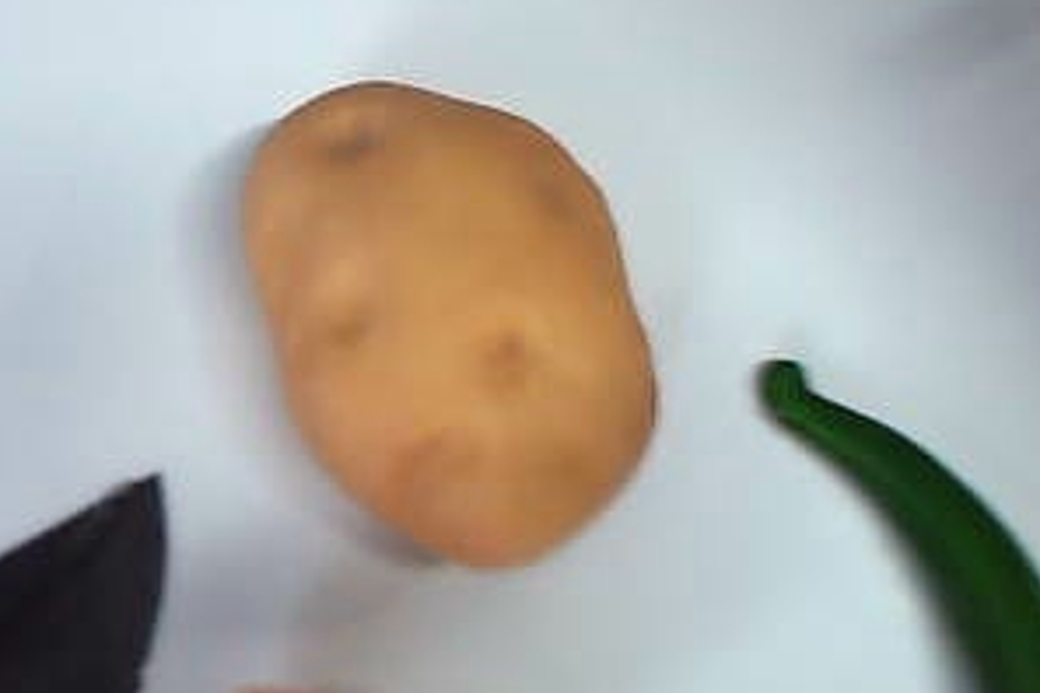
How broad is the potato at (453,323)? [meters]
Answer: It measures about 0.061m.
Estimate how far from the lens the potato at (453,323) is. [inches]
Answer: I'd say 10.3in.
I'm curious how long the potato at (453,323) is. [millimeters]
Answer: Around 87mm, longest side.
